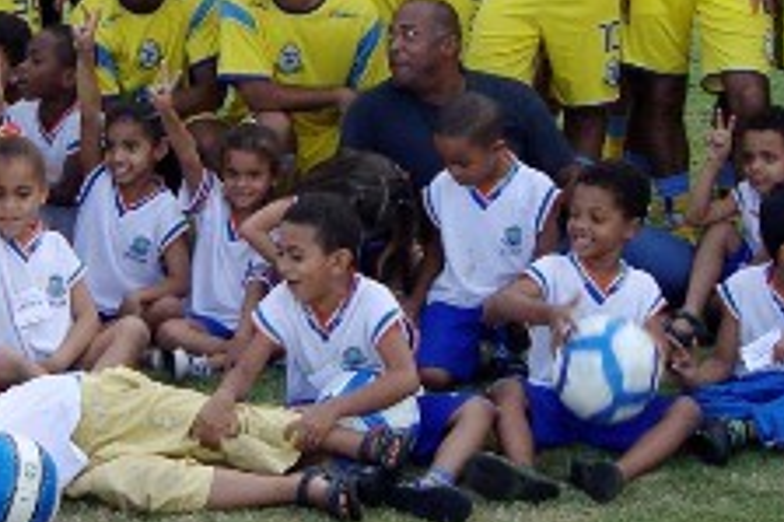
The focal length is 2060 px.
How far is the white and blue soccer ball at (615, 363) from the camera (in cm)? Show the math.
Edges: (608, 315), (608, 425)
True size: about 27.6 cm
Apparent size = 425 - 315 = 110 px
Distance from the camera = focal length * true size / apparent size = 2060 * 27.6 / 110 = 516.9 cm
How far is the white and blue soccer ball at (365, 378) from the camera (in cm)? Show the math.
Edges: (332, 377), (411, 429)
True size: about 24.3 cm
Apparent size = sqrt((411 - 332)^2 + (429 - 377)^2) = 95 px
Distance from the camera = focal length * true size / apparent size = 2060 * 24.3 / 95 = 526.9 cm
